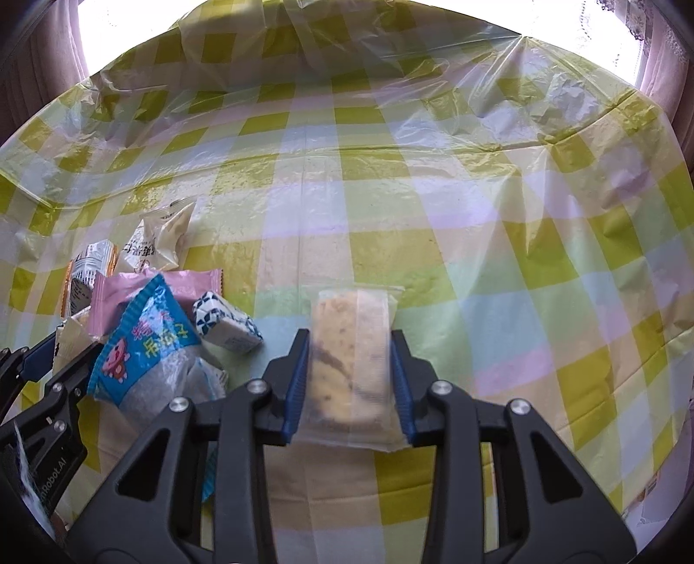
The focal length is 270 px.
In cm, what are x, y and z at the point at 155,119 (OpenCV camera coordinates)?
(-30.7, -23.7, 28.4)

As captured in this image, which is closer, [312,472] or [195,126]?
[312,472]

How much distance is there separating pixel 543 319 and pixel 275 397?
15.4cm

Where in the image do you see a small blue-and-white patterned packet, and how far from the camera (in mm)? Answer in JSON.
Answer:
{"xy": [228, 323], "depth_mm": 101}

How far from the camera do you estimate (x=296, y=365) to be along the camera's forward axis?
0.299 feet

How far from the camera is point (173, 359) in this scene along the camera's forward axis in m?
0.081

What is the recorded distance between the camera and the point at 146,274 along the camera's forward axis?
115mm

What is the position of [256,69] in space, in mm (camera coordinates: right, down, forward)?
(-148, -315, 312)

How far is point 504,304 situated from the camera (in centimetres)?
13.8

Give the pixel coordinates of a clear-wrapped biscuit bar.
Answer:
(354, 360)

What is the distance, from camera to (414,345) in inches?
4.97

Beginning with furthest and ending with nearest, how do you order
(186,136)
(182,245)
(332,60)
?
(332,60) → (186,136) → (182,245)

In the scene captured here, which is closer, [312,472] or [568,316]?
[312,472]

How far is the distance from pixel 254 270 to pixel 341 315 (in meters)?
0.066

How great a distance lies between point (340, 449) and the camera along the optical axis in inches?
3.86

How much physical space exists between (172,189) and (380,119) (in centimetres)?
23.4

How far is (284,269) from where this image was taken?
152 mm

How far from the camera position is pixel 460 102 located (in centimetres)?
26.3

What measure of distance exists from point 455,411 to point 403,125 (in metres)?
0.279

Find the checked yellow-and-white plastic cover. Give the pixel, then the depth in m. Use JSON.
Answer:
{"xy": [477, 243], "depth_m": 0.163}
